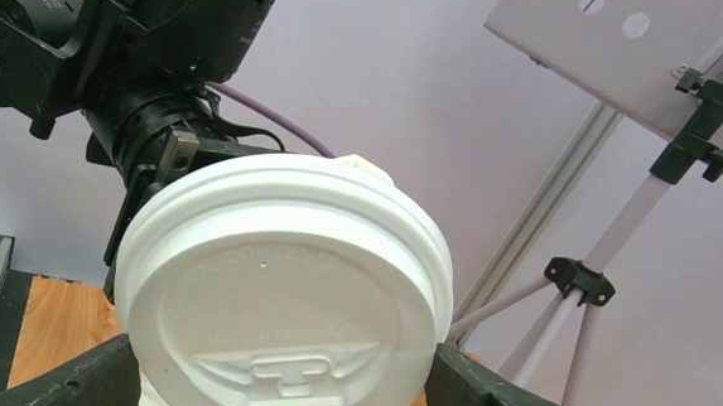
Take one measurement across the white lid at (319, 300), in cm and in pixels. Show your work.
True span ≈ 8.1 cm
Endpoints: (115, 300), (452, 300)
Span in pixels = 452 - 115 = 337 px
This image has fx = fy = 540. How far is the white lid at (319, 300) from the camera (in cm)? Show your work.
Depth = focal length * true span / span in pixels = 540 * 8.1 / 337 = 13.0 cm
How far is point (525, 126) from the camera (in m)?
0.78
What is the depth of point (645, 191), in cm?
45.8
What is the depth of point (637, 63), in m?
0.47
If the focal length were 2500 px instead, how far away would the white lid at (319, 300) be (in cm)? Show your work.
Depth = focal length * true span / span in pixels = 2500 * 8.1 / 337 = 60.1 cm
